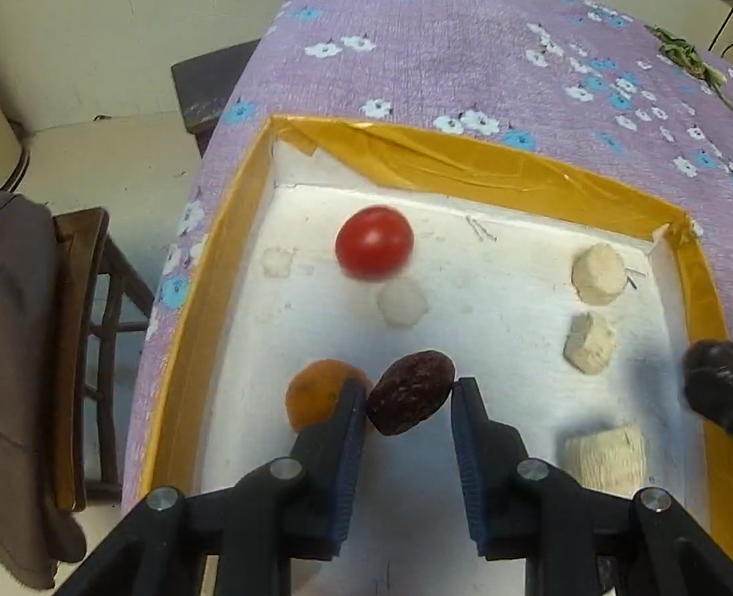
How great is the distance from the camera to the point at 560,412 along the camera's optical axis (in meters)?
0.16

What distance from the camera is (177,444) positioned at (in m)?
0.12

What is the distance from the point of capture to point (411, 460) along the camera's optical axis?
147 mm

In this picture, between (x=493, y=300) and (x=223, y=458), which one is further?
(x=493, y=300)

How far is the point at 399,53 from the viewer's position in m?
0.28

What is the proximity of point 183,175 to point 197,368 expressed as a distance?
48.46 inches

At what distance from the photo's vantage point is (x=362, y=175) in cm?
19.0

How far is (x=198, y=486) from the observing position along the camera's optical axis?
0.13 m

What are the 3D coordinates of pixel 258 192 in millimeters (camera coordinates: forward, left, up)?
(169, 47, 45)

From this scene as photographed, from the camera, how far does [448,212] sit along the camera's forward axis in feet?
0.66

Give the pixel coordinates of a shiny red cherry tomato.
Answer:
(373, 242)

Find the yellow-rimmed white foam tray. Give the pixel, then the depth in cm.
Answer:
[214, 284], 14.0 cm

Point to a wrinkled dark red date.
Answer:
(412, 392)

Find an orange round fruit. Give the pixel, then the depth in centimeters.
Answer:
(315, 392), 12.9 centimeters

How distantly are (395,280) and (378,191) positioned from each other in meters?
0.05

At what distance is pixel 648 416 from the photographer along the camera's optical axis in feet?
0.53

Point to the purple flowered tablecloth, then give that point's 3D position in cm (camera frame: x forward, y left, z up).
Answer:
[481, 42], at (29.1, -9.2, 21.5)

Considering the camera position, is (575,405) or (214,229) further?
(575,405)

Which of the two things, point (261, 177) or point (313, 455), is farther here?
point (261, 177)

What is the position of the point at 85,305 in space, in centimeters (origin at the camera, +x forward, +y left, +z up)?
(46.1, 37.7, -1.4)

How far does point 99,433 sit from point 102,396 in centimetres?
5.6

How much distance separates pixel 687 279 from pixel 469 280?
0.12 metres
